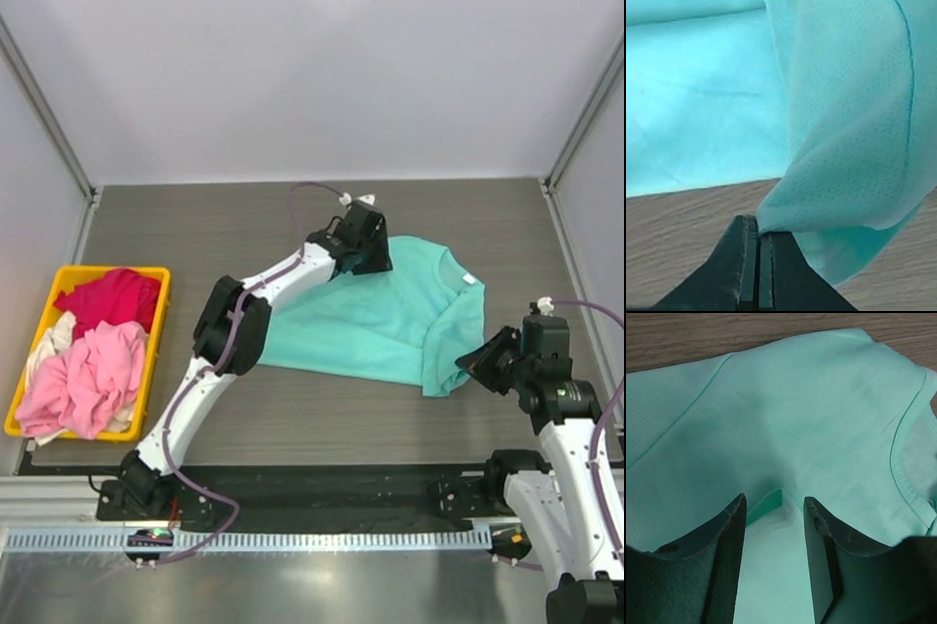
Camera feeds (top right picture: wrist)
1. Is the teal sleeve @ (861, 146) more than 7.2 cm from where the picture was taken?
yes
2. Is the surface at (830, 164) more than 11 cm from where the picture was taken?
yes
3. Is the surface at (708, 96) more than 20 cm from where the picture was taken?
yes
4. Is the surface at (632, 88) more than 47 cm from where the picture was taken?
no
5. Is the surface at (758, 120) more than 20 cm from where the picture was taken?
yes
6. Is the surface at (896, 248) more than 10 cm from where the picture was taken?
yes
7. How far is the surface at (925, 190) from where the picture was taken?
17.5 cm
